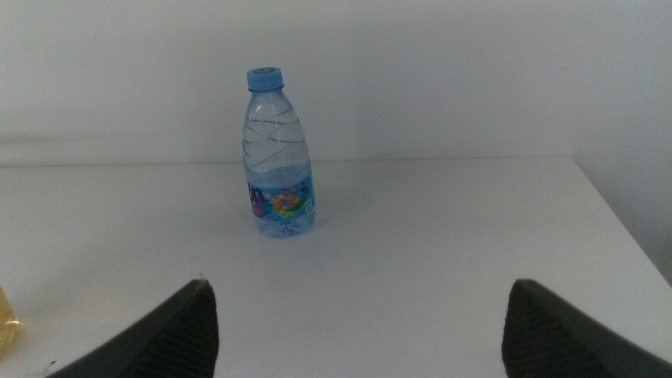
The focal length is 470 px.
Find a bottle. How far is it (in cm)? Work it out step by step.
Pixel: (278, 172)
Edges: (260, 69), (290, 235)
Size in pixels = √((290 - 260)² + (235 - 69)²) = 169 px
Actual size ≈ 16.5 cm
Depth = focal length · actual size / size in pixels = 470 · 16.5 / 169 = 45.9 cm
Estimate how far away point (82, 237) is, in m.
0.51
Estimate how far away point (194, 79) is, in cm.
62.5
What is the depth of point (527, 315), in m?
0.10
